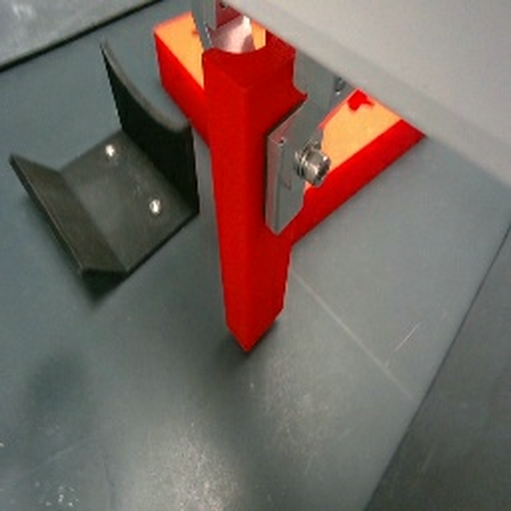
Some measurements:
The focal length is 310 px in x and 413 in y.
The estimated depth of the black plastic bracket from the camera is 283 millimetres.
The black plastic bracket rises 61 millimetres from the work surface.
